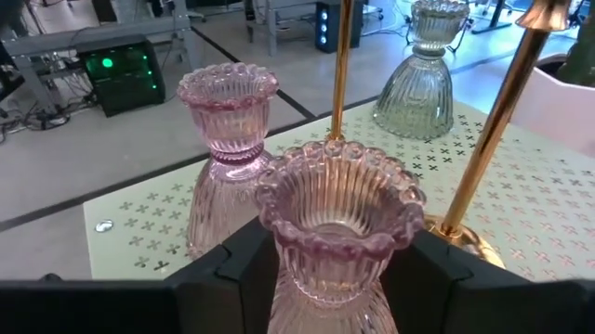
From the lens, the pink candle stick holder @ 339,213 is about 0.10 m away.
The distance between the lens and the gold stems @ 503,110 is 0.10 m.
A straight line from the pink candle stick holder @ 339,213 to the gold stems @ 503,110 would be 0.07 m long.
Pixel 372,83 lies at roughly 2.93 m from the camera.
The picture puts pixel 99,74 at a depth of 2.52 m.
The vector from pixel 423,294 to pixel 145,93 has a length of 3.09 m.
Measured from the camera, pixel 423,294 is 0.07 m away.
